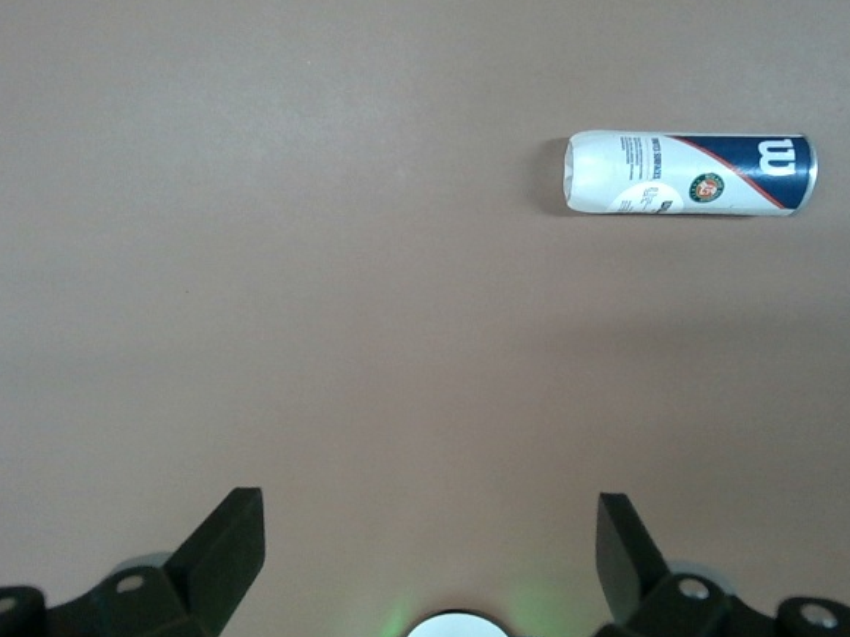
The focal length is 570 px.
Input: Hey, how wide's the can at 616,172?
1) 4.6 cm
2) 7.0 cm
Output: 2)
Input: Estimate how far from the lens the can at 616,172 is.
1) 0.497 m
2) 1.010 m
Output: 1)
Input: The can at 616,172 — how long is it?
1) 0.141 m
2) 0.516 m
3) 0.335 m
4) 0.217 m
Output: 4)
